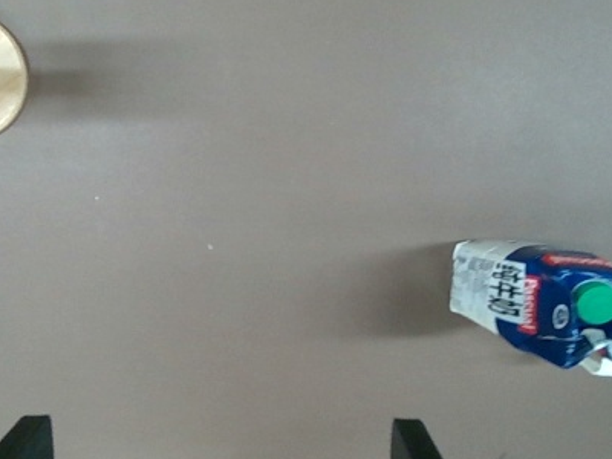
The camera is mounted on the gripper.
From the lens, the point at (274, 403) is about 0.625 m away.
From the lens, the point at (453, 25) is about 0.599 m away.
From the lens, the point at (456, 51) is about 0.603 m away.
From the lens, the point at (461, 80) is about 0.607 m away.
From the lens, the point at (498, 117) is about 0.615 m away.
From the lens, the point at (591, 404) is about 0.664 m away.
